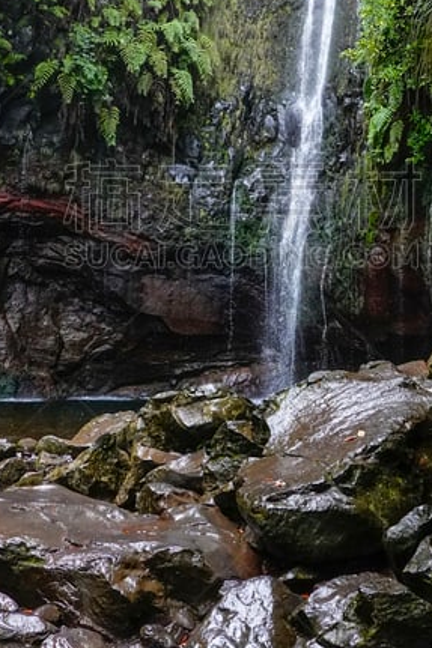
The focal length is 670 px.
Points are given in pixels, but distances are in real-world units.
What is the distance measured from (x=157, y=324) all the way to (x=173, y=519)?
886 cm

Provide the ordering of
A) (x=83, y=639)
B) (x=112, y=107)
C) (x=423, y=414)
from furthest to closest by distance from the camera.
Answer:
1. (x=112, y=107)
2. (x=423, y=414)
3. (x=83, y=639)

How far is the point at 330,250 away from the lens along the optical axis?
39.6 feet

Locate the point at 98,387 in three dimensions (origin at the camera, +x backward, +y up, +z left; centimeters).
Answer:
(-1382, -119, 231)

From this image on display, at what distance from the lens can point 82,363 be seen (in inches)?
537

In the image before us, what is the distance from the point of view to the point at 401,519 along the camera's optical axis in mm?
4261

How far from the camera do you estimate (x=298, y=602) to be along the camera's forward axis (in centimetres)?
403

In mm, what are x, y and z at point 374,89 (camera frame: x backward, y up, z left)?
(-9710, 3538, -2391)

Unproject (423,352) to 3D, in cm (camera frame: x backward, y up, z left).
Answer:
(-1152, -46, -352)

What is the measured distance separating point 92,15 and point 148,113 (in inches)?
83.8

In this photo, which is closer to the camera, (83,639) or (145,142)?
(83,639)

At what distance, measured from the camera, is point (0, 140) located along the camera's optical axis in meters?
12.2

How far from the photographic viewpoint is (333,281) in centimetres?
1214

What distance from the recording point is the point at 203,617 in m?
4.05

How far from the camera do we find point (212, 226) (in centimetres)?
1334

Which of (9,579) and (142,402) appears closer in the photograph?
(9,579)

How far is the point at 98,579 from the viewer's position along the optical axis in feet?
13.9

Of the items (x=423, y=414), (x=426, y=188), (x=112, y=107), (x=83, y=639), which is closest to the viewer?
(x=83, y=639)

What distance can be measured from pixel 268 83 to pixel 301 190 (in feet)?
8.75

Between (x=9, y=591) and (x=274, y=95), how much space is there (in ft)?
37.3

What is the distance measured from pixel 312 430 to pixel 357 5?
35.4 ft

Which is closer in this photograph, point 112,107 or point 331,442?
point 331,442

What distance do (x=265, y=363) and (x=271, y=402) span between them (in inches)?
214
